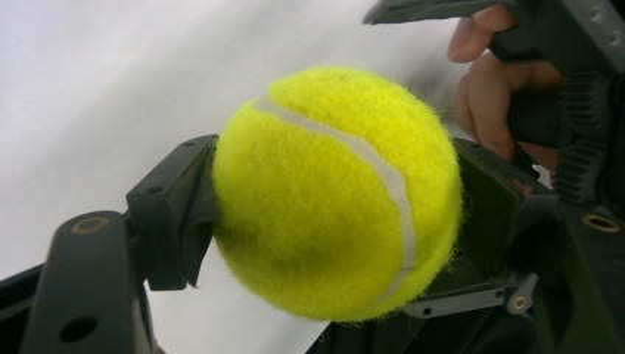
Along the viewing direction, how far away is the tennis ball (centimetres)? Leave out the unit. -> 7.4
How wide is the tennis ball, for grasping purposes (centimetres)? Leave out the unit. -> 6.4
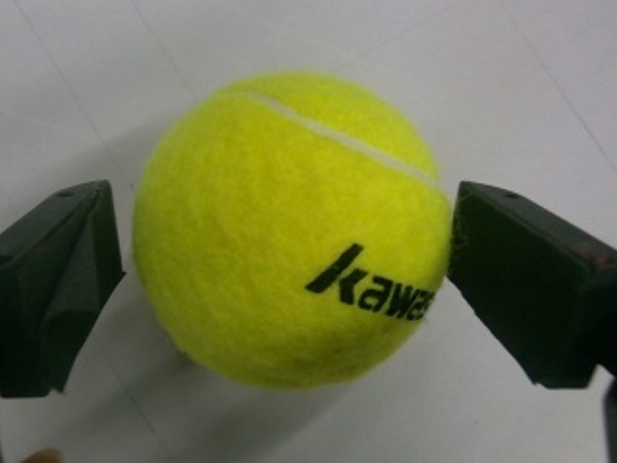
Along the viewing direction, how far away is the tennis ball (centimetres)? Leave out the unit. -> 6.4
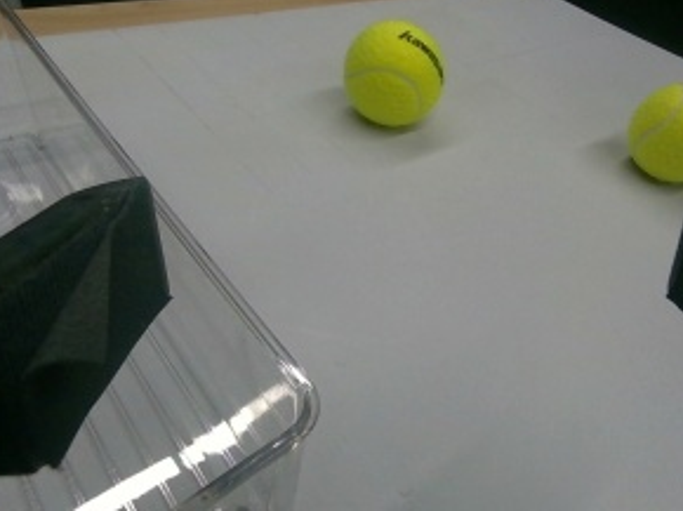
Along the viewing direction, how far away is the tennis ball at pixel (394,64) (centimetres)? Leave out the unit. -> 30.7
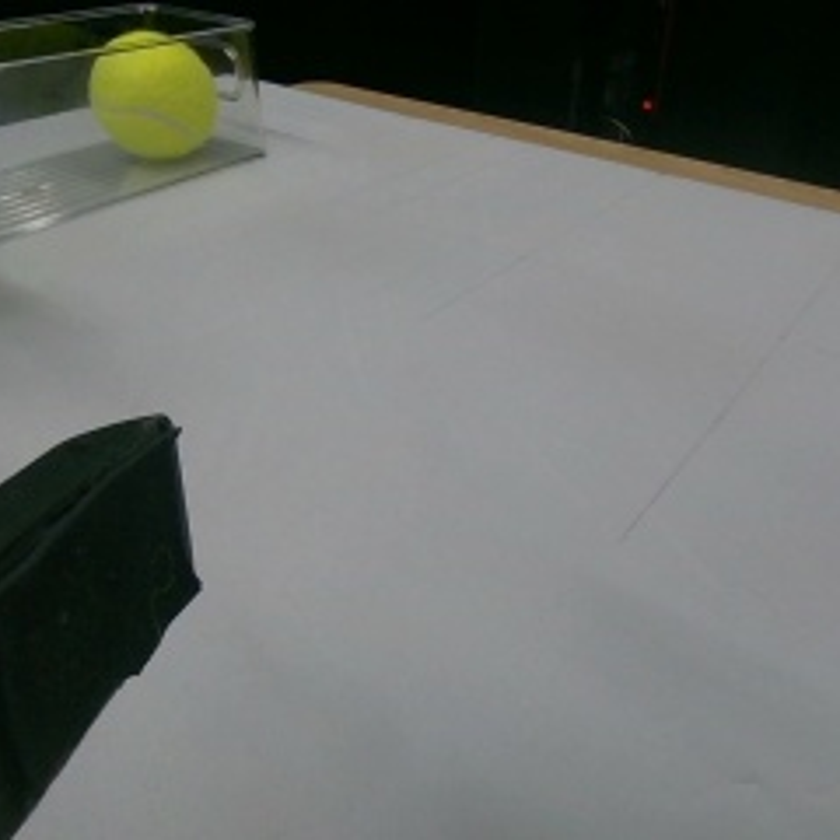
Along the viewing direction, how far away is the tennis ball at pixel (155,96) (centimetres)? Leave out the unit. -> 38.2
